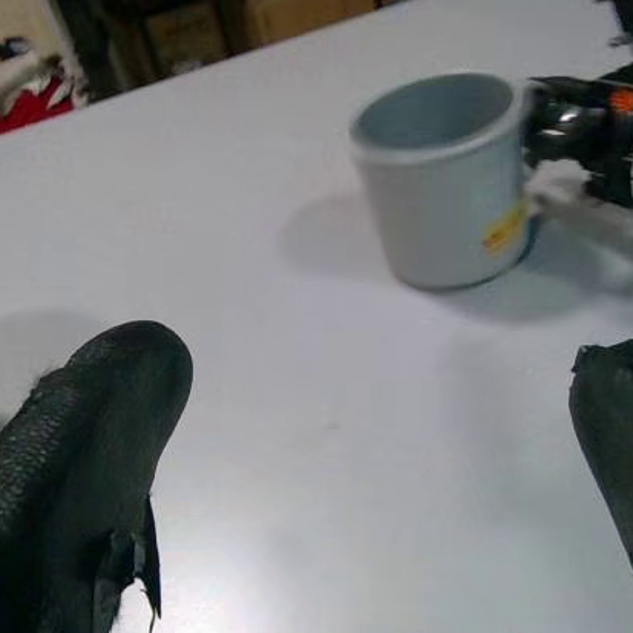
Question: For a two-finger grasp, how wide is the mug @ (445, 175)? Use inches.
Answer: Around 2.9 in across.

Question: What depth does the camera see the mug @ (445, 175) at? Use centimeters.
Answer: It's about 25.8 cm away.

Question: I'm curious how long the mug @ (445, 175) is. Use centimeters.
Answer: Maybe 10.3 cm.

